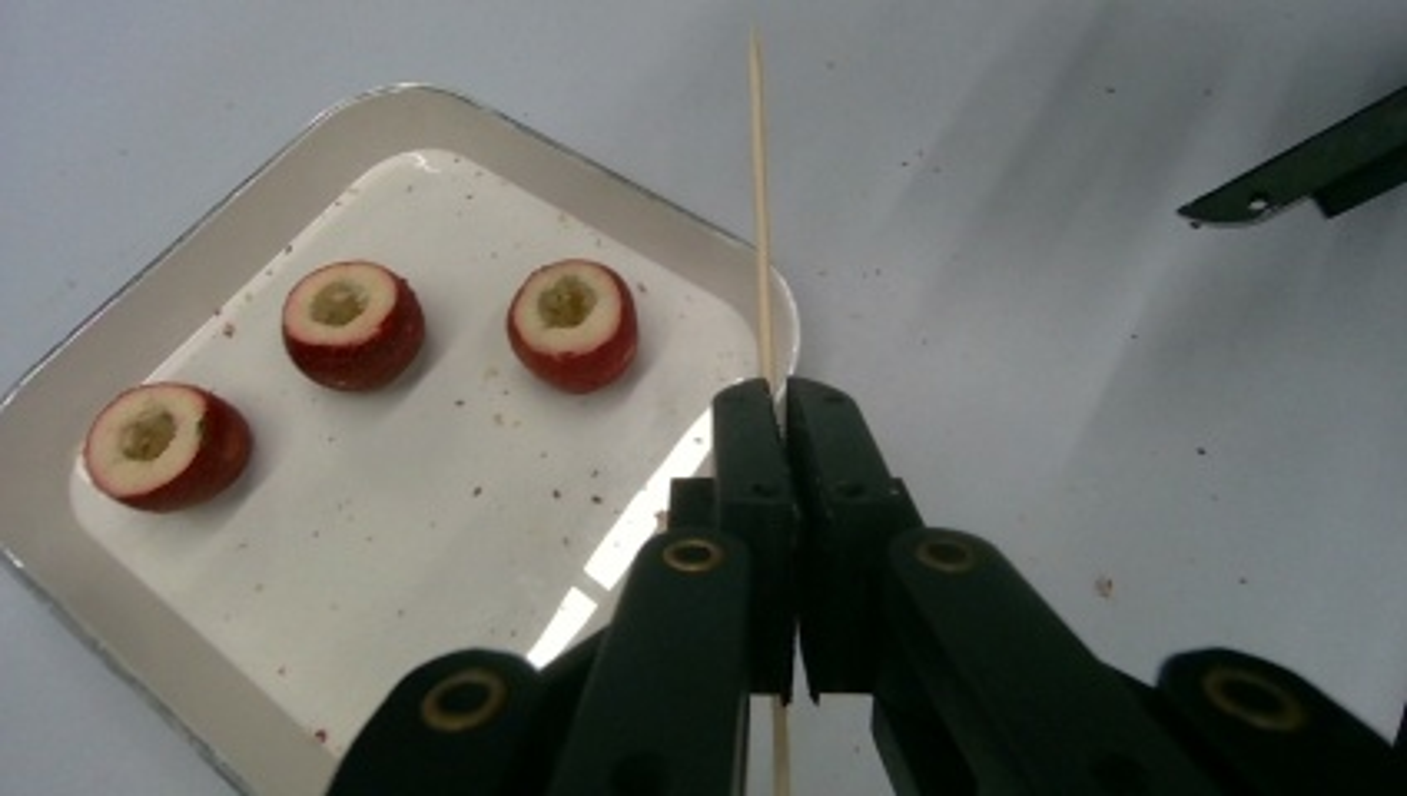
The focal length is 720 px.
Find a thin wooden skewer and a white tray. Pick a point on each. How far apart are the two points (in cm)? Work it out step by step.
Thin wooden skewer: at (754, 41), depth ≈ 22.4 cm
White tray: at (433, 522), depth ≈ 16.5 cm
Gap in the image plane ≈ 16.0 cm
Depth gap = 22.4 - 16.5 = 5.9 cm
Total distance = √(gap in the image plane² + depth gap²) = √(16.0² + 5.9²) = 17.1 cm
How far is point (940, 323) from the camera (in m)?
0.18
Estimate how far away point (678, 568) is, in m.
0.07
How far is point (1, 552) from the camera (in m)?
0.15
